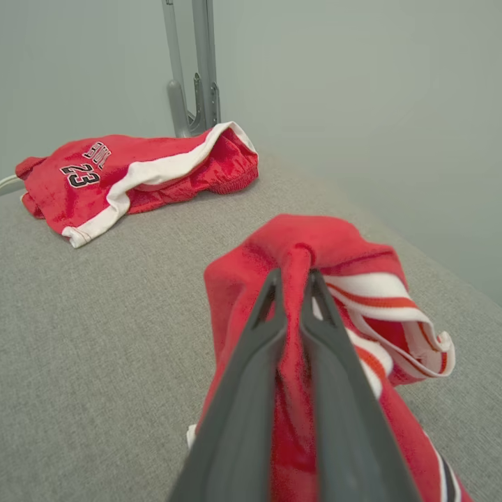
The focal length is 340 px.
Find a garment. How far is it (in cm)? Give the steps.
Location: (109, 176)
Edges: (29, 210), (245, 133)
Size in the image = √((245 - 29)² + (210 - 133)²) = 229 px
Real size ≈ 24.8 cm
Distance = focal length · real size / size in the image = 340 · 24.8 / 229 = 36.8 cm
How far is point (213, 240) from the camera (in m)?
0.34
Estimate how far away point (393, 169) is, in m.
0.69
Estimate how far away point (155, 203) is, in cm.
37.1
